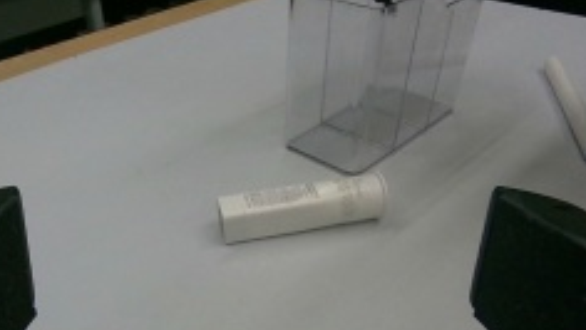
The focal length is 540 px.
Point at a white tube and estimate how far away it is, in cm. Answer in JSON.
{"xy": [309, 207], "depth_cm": 28.2}
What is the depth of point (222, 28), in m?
0.56
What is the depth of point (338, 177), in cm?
33.6
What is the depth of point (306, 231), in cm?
29.6
